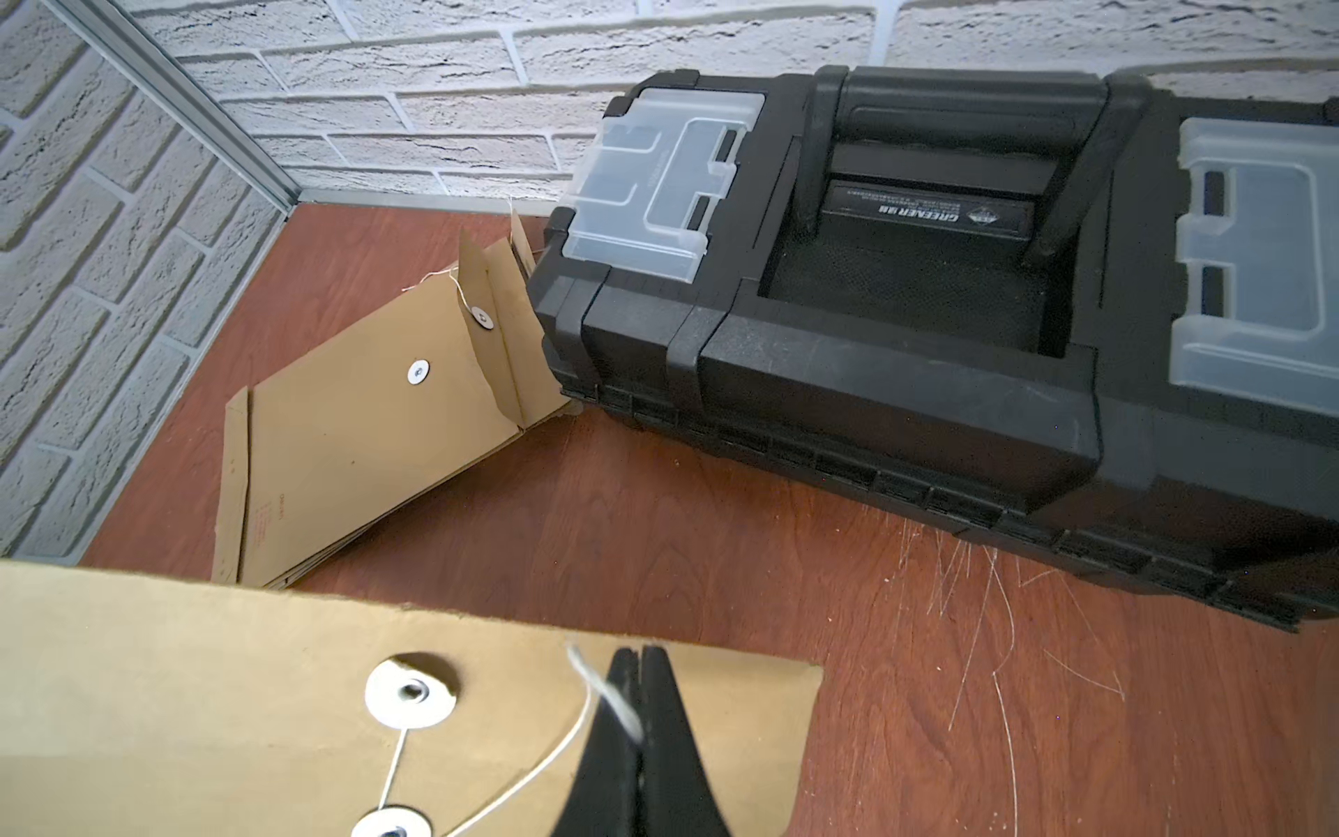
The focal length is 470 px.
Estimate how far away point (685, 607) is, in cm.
35.0
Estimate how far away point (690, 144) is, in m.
0.272
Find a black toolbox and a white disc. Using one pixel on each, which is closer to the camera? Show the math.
Black toolbox: pixel (909, 338), depth ≈ 20.4 cm
White disc: pixel (411, 702), depth ≈ 12.4 cm
Comparison: 12.4 < 20.4
Closer: white disc
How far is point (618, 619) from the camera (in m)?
0.356
